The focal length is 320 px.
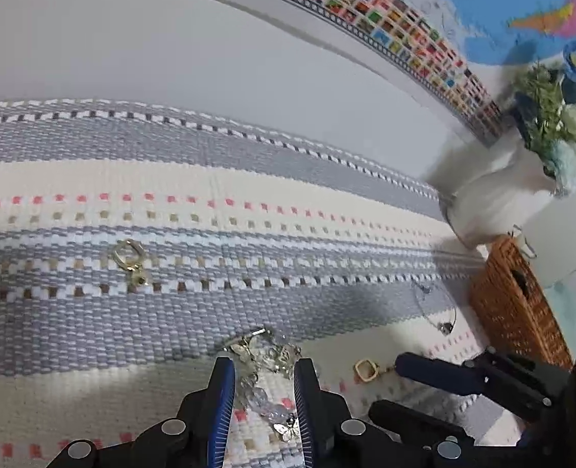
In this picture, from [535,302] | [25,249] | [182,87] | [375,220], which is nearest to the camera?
[25,249]

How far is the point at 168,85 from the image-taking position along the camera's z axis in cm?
21.0

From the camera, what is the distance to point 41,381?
0.279 feet

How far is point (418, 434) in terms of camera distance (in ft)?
0.41

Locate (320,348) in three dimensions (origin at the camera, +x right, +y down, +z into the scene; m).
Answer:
(0.019, 0.064, 0.168)

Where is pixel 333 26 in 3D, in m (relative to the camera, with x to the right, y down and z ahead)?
(0.039, -0.171, 0.216)

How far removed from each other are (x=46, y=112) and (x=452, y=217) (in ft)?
1.60

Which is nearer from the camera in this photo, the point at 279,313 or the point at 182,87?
the point at 279,313

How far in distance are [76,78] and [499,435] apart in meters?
0.47

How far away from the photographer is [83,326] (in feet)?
0.36

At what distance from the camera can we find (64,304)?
0.11 m

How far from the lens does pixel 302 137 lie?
29.4 centimetres

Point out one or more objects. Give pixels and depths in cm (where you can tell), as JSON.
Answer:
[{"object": "clear-beaded silver charm bracelet", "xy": [266, 379]}, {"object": "striped woven mat", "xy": [70, 323], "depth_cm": 10.7}]

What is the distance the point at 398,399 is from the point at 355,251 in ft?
0.38

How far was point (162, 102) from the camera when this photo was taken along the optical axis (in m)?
0.22

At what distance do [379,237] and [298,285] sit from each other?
121mm

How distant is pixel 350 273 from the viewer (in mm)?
224

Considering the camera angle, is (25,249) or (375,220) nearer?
(25,249)
